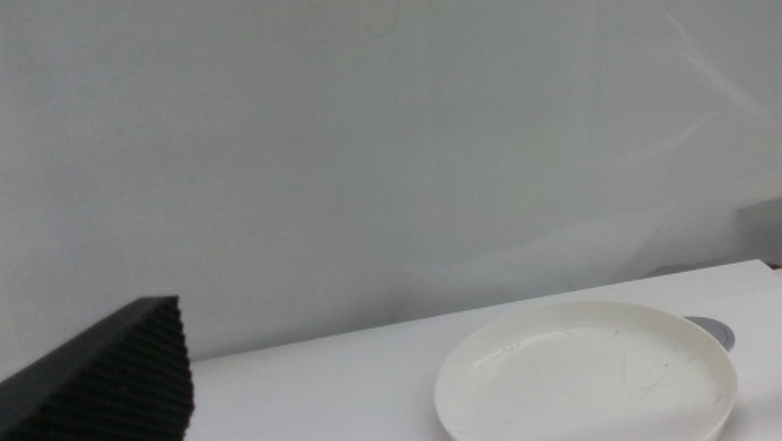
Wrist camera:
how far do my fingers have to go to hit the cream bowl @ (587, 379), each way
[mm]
My fingers reach the cream bowl @ (587, 379) once I move 75 mm right, 238 mm down and 307 mm forward.
